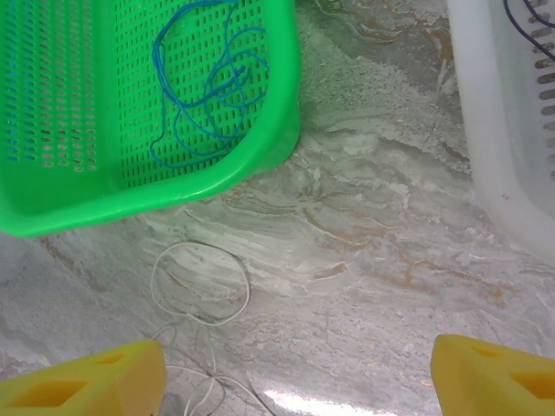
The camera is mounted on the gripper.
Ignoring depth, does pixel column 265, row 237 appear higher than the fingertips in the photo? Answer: Yes.
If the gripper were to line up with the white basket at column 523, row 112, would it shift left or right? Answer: Right.
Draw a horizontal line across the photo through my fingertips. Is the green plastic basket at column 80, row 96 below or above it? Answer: Above.
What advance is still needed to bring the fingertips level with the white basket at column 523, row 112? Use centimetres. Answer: 14.6 cm.
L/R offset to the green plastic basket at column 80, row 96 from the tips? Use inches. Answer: Left: 7.8 in.
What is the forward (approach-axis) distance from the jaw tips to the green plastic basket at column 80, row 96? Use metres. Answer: 0.277 m.
